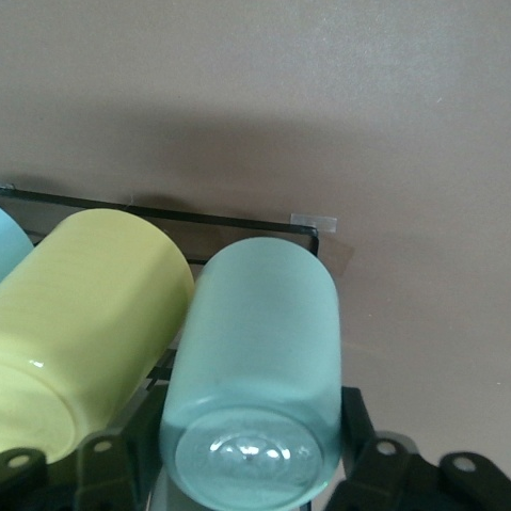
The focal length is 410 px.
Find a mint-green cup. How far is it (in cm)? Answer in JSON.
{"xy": [257, 362], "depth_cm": 13.0}
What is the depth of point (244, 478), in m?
0.133
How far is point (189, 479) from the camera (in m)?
0.131
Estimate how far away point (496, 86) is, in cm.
24.0
